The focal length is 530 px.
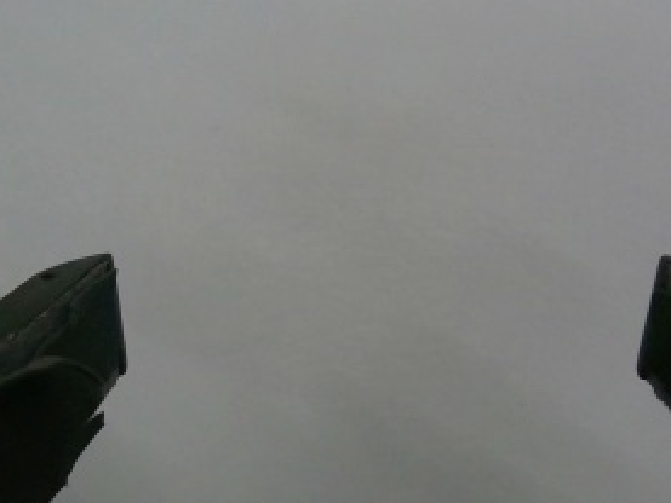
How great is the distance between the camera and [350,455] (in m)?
0.16

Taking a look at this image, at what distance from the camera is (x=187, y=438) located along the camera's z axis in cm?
16.0

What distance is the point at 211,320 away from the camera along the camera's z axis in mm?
176

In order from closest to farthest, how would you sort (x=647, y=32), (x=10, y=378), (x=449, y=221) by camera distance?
(x=10, y=378) → (x=449, y=221) → (x=647, y=32)

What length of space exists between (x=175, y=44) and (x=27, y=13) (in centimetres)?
7.7

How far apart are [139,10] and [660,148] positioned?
9.25 inches

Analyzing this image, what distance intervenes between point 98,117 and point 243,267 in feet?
0.31

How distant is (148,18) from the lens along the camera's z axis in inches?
9.60

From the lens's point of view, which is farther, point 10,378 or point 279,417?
point 279,417

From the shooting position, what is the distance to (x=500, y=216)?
193mm

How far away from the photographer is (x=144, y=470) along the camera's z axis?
0.16m

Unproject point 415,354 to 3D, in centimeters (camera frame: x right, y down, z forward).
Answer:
(2.6, 3.3, 17.1)

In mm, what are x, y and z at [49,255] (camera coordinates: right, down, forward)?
(-103, 1, 187)

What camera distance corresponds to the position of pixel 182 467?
156mm

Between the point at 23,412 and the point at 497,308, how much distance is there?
0.15 meters

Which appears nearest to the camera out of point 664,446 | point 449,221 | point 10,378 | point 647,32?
point 10,378

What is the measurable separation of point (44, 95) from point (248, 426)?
0.546 ft

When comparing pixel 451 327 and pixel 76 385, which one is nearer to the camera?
pixel 76 385

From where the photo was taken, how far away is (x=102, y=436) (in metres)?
0.16

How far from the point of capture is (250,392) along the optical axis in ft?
0.55

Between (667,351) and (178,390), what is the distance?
135 millimetres

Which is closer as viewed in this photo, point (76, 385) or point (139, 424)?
point (76, 385)

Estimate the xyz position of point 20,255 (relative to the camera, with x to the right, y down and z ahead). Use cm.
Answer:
(-11.3, 0.1, 18.7)
